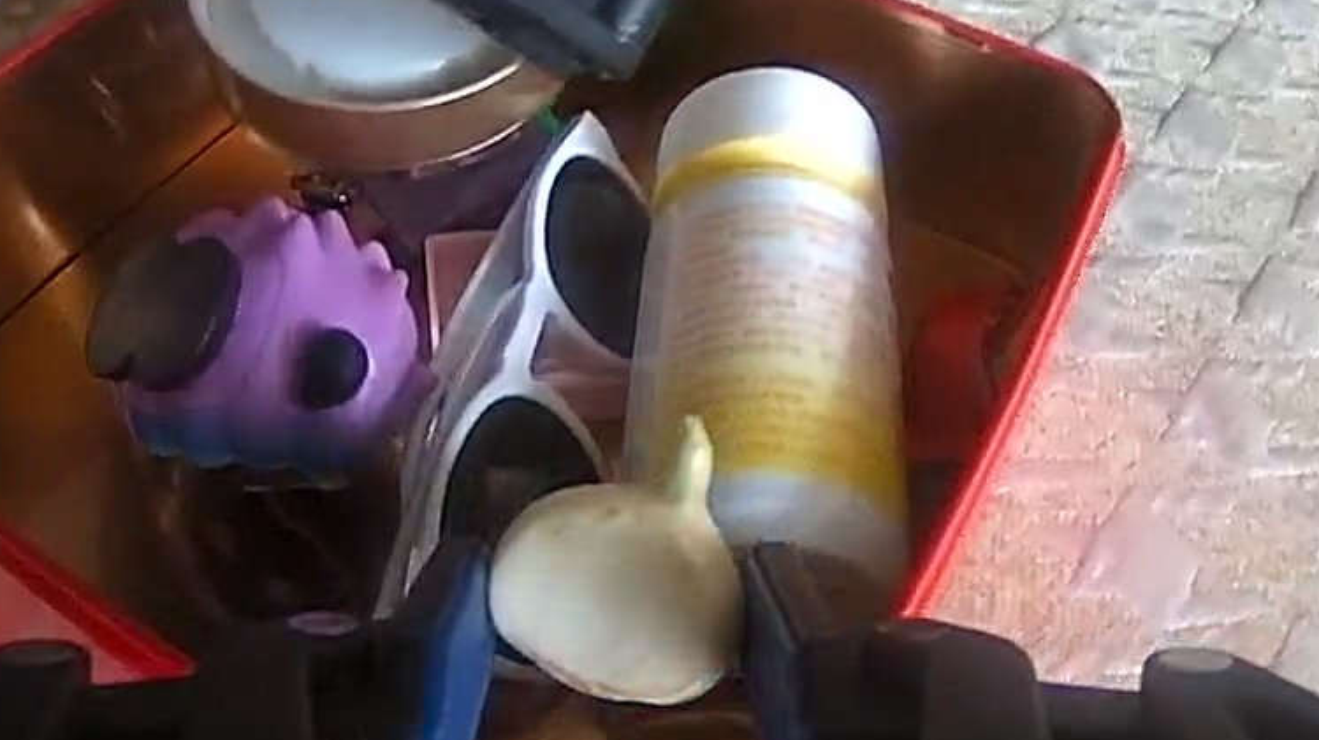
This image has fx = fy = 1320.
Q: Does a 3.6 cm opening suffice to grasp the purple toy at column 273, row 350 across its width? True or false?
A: false
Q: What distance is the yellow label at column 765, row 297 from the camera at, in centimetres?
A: From the lens, the yellow label at column 765, row 297 is about 20.6 cm away.
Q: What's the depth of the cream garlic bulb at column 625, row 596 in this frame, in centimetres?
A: Measured from the camera, the cream garlic bulb at column 625, row 596 is 13.1 cm away.
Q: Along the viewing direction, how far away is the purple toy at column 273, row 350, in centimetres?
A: The range from the camera to the purple toy at column 273, row 350 is 19.1 cm.
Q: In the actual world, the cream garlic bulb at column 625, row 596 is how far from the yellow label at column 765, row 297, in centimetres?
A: The cream garlic bulb at column 625, row 596 and the yellow label at column 765, row 297 sit about 8.3 cm from each other.
